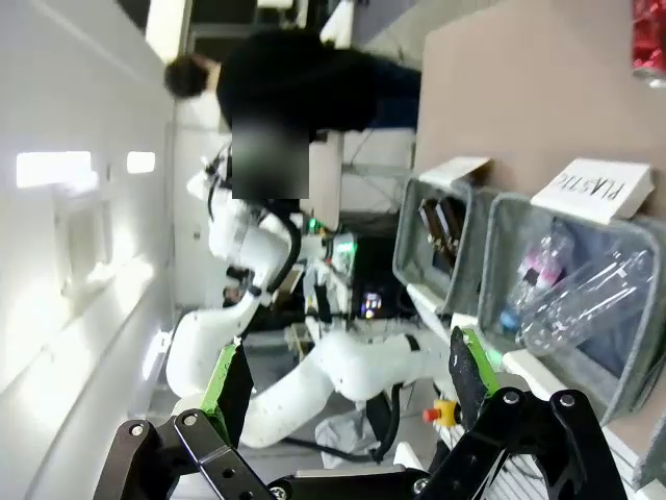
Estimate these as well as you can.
Camera-to-point at [91, 99] range in m?
2.34
In this picture, how far from the camera is the point at [207, 149] in m?
5.31
please estimate depth for the point at [136, 182]
I need it in m.
3.65
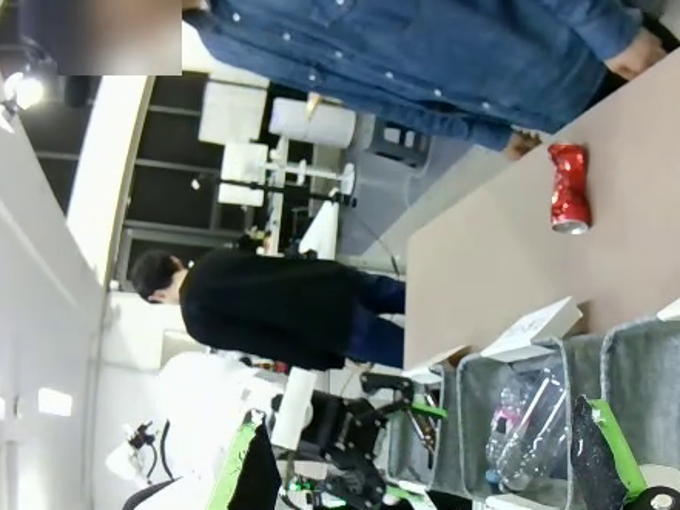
Camera-to-point at [447, 79] range in m?
0.82
In this picture, how far from the camera is the point at [40, 315] in m?
3.70
please estimate depth for the point at [438, 295]
I need it in m.
1.19
